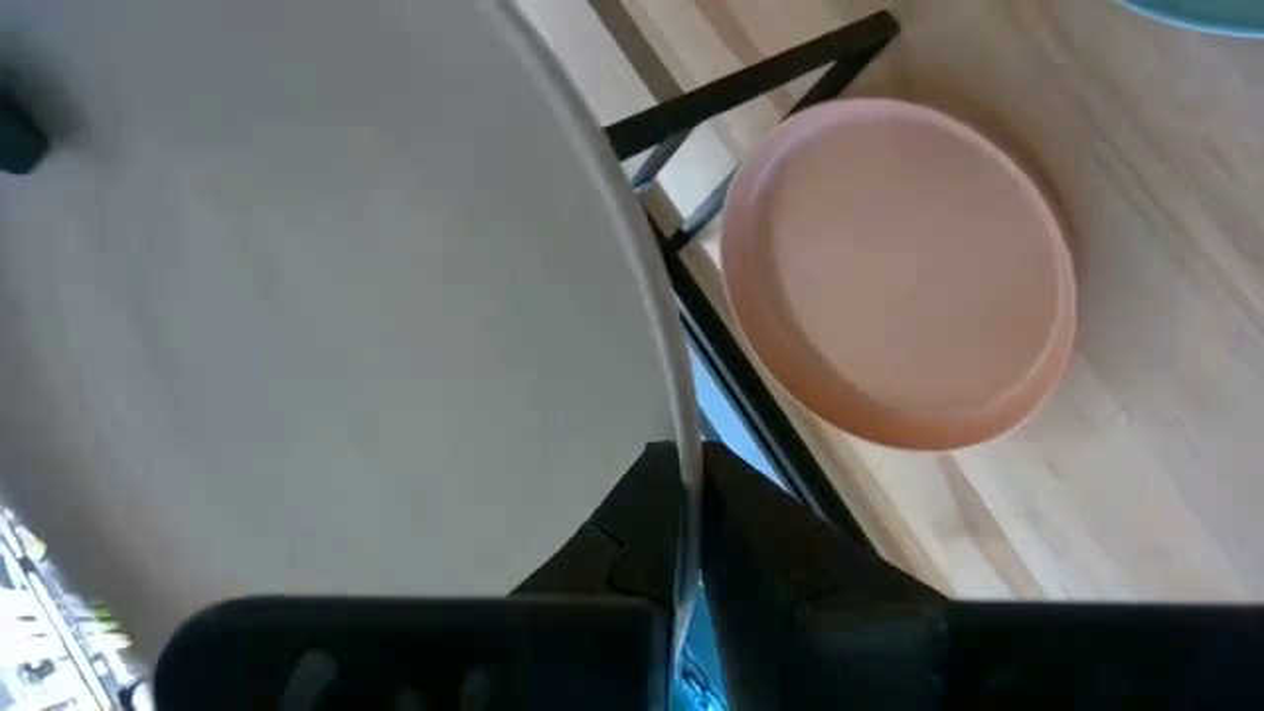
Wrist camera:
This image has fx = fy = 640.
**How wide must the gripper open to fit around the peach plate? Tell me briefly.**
Best guess: 18.0 cm.

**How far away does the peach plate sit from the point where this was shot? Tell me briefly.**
32.2 cm.

